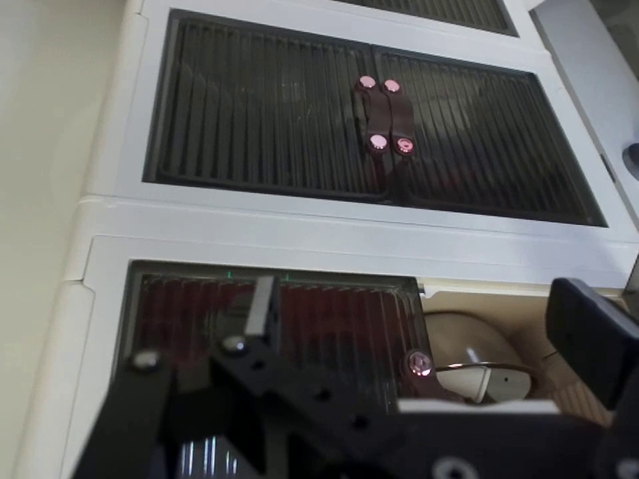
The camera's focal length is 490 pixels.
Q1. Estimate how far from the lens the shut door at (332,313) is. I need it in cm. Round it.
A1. 33 cm

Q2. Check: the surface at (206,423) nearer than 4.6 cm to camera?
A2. no

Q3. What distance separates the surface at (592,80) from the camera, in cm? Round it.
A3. 92 cm

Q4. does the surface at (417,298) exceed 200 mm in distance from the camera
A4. yes

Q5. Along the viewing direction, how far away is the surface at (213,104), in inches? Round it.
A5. 16 in

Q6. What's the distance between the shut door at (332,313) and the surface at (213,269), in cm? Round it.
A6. 9 cm

